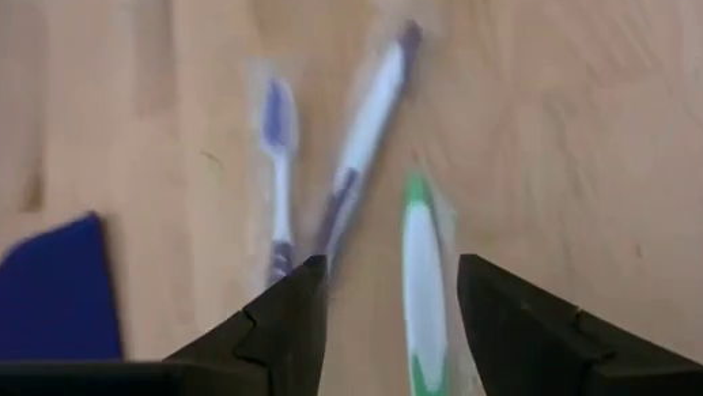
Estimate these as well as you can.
The distance of the green brush at (423, 297) from pixel (83, 315) is about 6.3 in.
In this image, the depth of the green brush at (423, 297) is roughly 5.9 in.
From the camera, pixel (112, 285) is more distant than pixel (641, 172) by 2.7 in.
The z-distance from the camera to pixel (14, 100) is 9.8 in.
Depth comparison of pixel (83, 315) and pixel (511, 66): the farther is pixel (83, 315).
Going straight from pixel (309, 0) to pixel (511, 66) covers 3.5 in.
